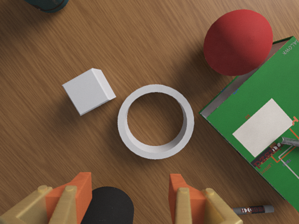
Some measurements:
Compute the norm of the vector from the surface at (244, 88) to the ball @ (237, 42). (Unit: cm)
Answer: approx 5.7 centimeters
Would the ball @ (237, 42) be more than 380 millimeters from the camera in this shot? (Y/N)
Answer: N
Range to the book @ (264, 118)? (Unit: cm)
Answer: Roughly 20.9 centimeters from the viewpoint.
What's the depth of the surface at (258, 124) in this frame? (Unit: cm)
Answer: Roughly 21.0 centimeters from the viewpoint.
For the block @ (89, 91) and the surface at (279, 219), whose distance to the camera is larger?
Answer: Farther: the surface at (279, 219)
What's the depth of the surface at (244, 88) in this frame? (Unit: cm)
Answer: 20.3 centimeters, roughly.
